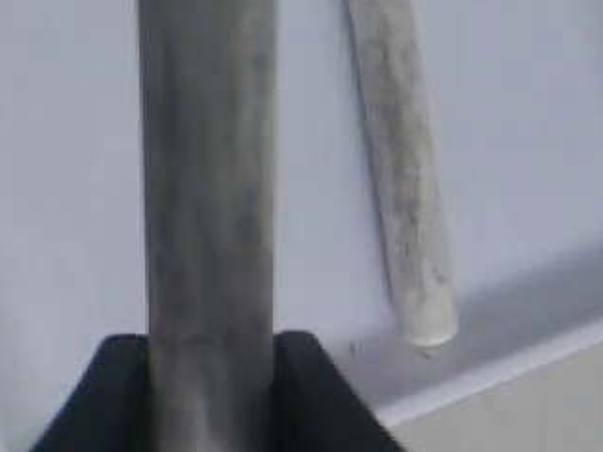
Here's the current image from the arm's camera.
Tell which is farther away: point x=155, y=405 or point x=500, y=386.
point x=500, y=386

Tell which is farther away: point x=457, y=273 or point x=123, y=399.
point x=457, y=273

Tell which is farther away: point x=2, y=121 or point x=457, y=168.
point x=457, y=168

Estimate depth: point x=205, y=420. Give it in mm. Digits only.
99

